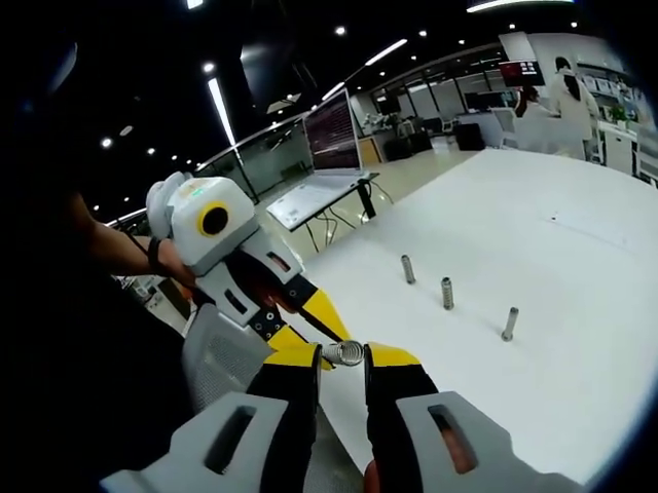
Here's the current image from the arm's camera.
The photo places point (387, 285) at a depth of 15.8 in.
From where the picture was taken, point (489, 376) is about 7.0 in away.
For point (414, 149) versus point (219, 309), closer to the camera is point (219, 309).
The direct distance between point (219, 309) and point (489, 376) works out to 11.6 in.
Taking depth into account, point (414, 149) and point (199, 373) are 212.1 in apart.
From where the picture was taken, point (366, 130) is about 199.0 in away.
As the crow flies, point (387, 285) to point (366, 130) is 224.2 in.
